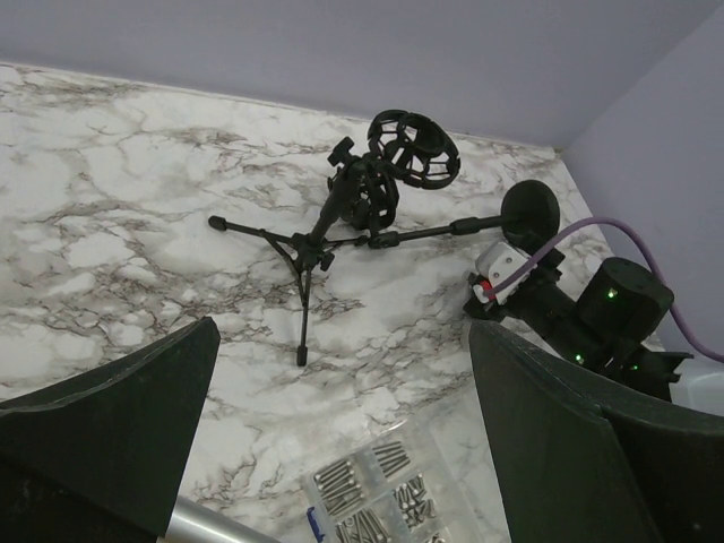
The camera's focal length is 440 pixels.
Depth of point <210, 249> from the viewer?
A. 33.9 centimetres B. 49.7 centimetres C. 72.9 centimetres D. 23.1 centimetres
B
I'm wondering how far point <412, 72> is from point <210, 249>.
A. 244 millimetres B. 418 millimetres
B
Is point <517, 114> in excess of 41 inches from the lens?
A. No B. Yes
A
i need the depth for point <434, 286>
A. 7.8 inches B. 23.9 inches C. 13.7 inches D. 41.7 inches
B
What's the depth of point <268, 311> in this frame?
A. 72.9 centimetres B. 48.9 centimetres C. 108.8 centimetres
B
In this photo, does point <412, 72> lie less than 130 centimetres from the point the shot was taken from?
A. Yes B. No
A
